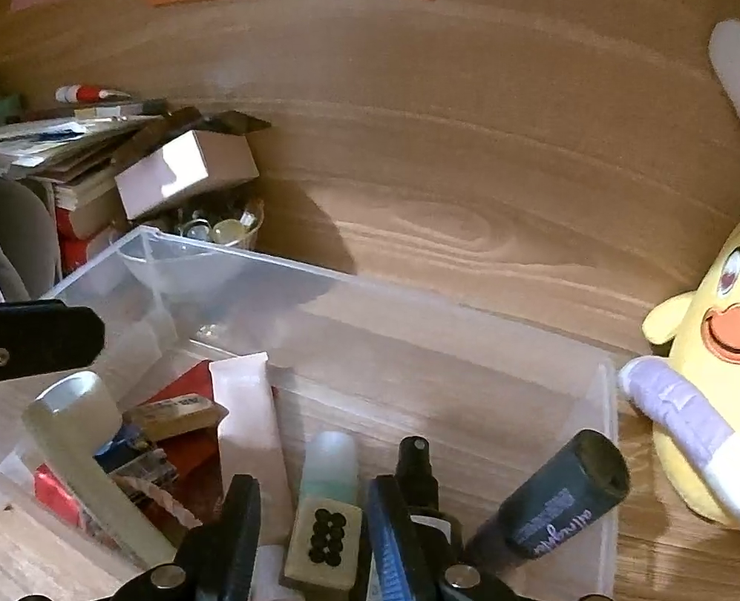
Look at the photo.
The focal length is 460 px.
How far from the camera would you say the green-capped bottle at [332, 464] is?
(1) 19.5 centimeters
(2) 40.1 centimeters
1
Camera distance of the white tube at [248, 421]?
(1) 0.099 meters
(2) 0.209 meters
2
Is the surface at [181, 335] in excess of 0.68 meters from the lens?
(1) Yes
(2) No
2
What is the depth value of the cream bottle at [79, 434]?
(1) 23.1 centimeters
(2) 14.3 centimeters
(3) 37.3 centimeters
2
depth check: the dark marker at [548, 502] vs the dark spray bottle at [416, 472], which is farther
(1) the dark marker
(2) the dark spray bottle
2
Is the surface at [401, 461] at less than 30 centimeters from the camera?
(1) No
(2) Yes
2
